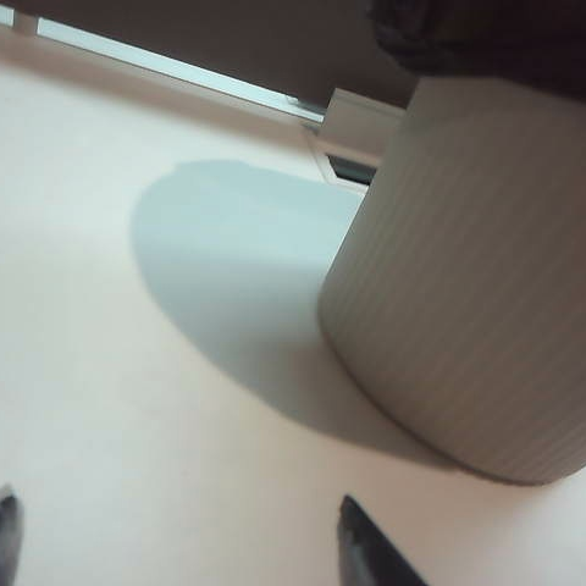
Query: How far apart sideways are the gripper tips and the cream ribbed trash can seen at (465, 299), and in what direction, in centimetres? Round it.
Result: Right: 11 centimetres.
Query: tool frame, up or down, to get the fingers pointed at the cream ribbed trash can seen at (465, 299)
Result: Down.
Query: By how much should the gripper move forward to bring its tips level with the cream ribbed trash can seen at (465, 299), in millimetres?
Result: 150 millimetres.
